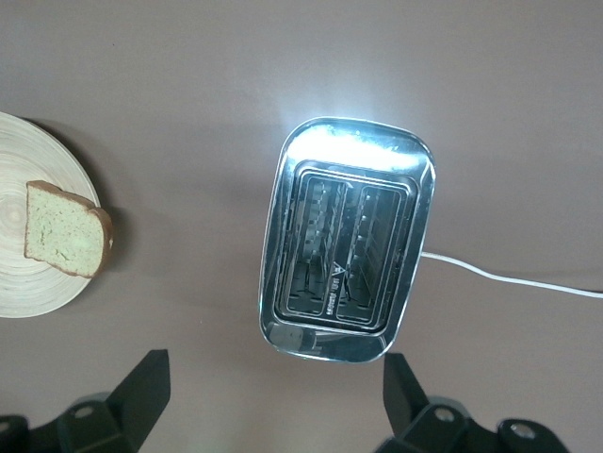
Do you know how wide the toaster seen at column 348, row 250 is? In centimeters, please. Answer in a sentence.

The span of the toaster seen at column 348, row 250 from edge to edge is 15.5 cm.

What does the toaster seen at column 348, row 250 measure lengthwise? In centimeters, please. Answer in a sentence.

End to end, the toaster seen at column 348, row 250 spans about 24.8 cm.

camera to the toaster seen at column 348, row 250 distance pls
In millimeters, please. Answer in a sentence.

The estimated depth of the toaster seen at column 348, row 250 from the camera is 361 mm.

